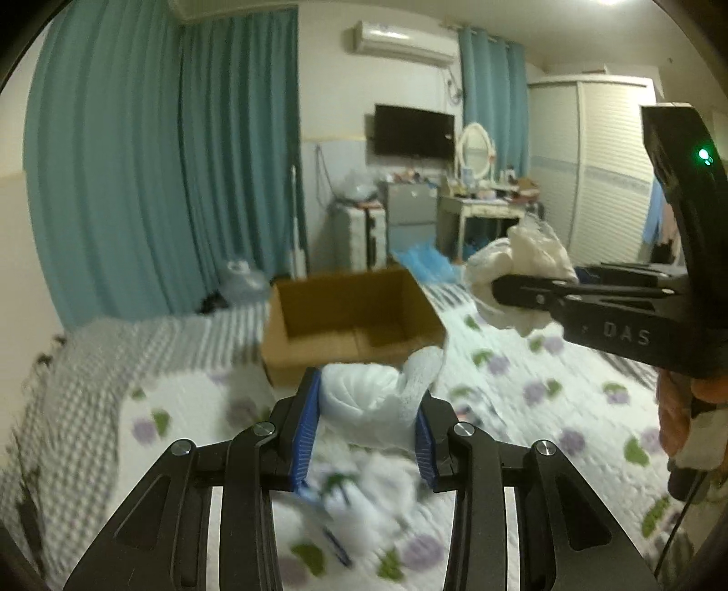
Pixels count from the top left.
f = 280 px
How far is it from point (441, 223) over to point (361, 167) in meters?
About 0.81 meters.
Point to the open cardboard box.
(351, 318)
